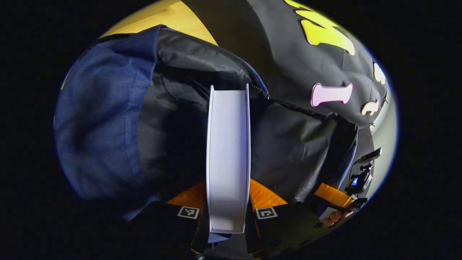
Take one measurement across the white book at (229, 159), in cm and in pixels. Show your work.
True span ~ 3.9 cm
Opposite edges: (206, 159), (250, 159)
Apparent span = 250 - 206 = 44 px
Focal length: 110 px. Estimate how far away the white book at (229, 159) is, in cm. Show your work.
Distance = focal length * true span / apparent span = 110 * 3.9 / 44 = 9.8 cm
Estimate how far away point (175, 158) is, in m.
0.14
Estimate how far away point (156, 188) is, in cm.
10.8
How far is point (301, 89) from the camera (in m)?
0.42
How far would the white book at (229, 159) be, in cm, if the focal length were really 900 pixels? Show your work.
Distance = focal length * true span / apparent span = 900 * 3.9 / 44 = 79.8 cm
